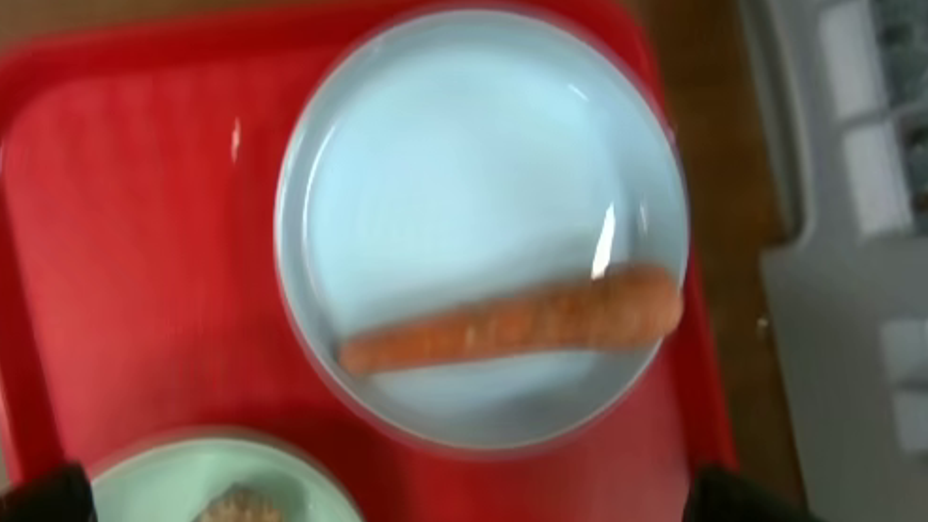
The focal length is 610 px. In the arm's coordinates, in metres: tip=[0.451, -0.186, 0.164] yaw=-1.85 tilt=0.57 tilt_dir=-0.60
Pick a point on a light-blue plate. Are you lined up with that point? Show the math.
Light-blue plate: at (482, 178)
Where the gripper would land: (313, 387)
Error right in the picture ~ 0.073 m
Error up in the picture ~ 0.093 m
Picture right, in the arm's axes = (cos(yaw), sin(yaw)) = (cos(-1.85), sin(-1.85)) = (-0.276, -0.961)
Picture up, in the arm's axes = (-sin(yaw), cos(yaw)) = (0.961, -0.276)
Move = error right * picture right + error up * picture up = 0.073 * (-0.276, -0.961) + 0.093 * (0.961, -0.276) = (0.069, -0.096) m
Target = tip + move = (0.451, -0.186) + (0.069, -0.096) = (0.520, -0.282) m
Length of the move = sqrt(0.069**2 + (-0.096)**2) = 0.118 m
Lined up (within 0.02 m)? 0.118 >= 0.02, so no
